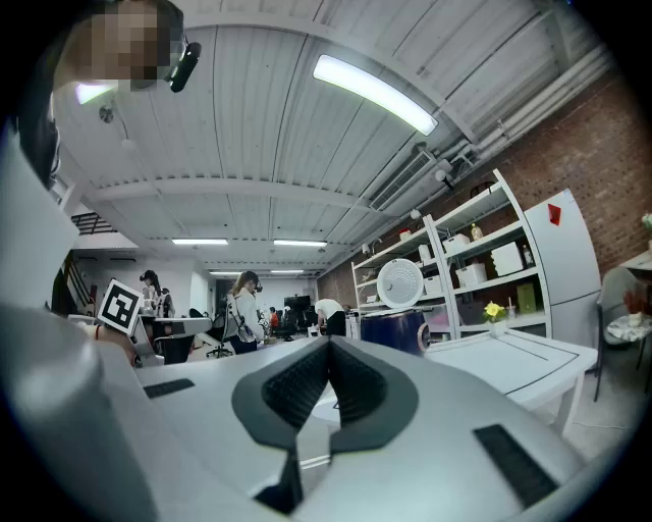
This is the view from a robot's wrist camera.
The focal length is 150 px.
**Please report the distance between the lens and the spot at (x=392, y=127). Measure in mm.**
1384

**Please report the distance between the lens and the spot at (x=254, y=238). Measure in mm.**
3618

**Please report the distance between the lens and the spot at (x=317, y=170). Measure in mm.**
1991

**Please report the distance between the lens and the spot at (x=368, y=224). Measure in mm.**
3638

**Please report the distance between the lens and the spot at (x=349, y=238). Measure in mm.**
4292

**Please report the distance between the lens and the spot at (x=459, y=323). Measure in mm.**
1336

